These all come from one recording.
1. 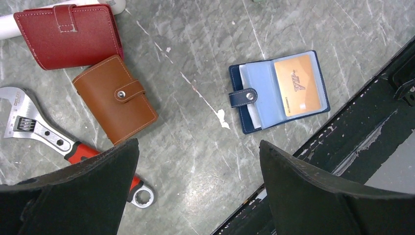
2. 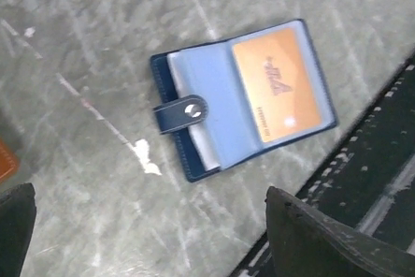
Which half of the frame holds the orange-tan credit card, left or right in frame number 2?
Right

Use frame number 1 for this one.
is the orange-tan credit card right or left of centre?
Right

